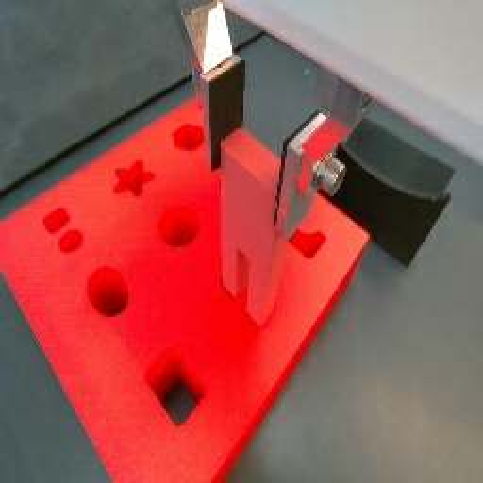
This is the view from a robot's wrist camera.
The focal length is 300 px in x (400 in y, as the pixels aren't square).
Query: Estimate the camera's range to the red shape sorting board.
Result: Somewhere near 22.4 centimetres.
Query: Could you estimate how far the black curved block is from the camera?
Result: Roughly 27.4 centimetres.
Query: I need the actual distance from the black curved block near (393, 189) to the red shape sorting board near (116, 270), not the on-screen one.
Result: Somewhere around 24.9 centimetres.
